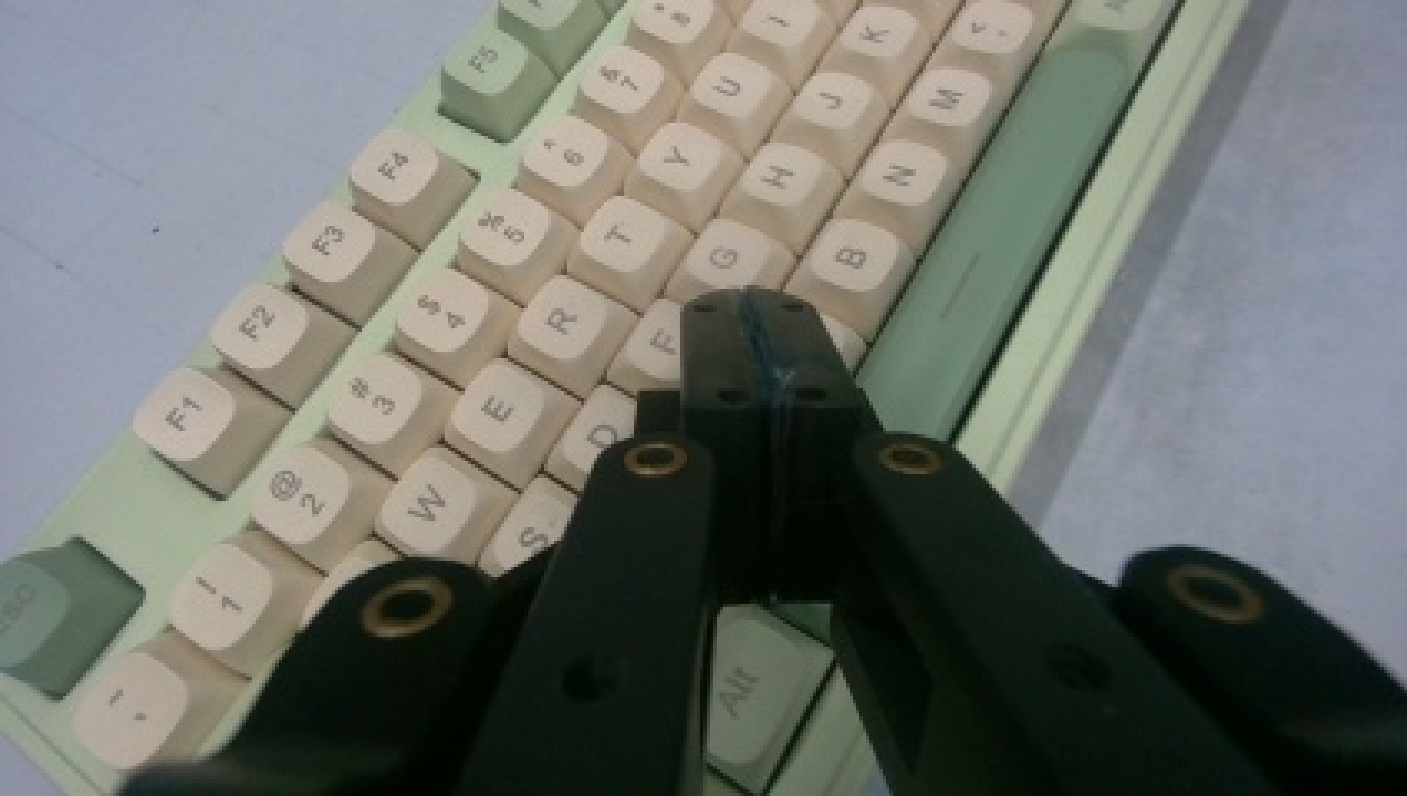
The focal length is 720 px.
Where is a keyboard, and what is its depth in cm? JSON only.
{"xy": [549, 263], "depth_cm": 13.1}
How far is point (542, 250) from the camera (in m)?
0.129
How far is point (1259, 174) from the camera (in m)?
0.147
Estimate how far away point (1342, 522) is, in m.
0.120
